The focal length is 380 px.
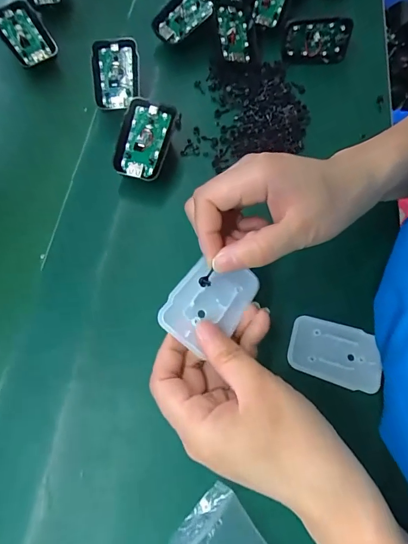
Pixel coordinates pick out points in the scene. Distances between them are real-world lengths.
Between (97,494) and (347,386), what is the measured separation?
18.8cm

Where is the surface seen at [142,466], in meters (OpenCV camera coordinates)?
(-0.042, 0.133, 0.261)

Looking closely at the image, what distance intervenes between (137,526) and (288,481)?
129 mm

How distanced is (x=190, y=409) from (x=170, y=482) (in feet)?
0.314

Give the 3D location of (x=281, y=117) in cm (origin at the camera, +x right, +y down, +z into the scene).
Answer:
(7.6, -15.1, 36.3)

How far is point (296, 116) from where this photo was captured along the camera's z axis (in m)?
0.366

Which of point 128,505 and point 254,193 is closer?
point 254,193

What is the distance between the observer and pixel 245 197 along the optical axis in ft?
0.707

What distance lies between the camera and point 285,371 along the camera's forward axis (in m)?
0.283

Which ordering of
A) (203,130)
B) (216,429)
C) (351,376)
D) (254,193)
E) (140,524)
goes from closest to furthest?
(216,429), (254,193), (140,524), (351,376), (203,130)

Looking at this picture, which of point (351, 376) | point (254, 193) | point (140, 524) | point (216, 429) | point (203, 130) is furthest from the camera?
point (203, 130)

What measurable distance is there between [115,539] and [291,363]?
164 mm

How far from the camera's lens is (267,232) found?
21.5 centimetres

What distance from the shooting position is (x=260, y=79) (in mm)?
385

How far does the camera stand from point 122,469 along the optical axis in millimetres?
259

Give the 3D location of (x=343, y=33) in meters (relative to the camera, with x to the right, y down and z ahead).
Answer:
(0.146, -0.249, 0.384)

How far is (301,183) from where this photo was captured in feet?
0.686

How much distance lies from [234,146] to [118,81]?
125mm

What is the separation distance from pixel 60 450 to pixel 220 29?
39.6cm

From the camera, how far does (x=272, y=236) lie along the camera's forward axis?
8.45 inches

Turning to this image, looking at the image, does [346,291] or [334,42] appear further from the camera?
[334,42]

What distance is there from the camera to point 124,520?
248mm

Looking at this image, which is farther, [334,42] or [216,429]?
[334,42]
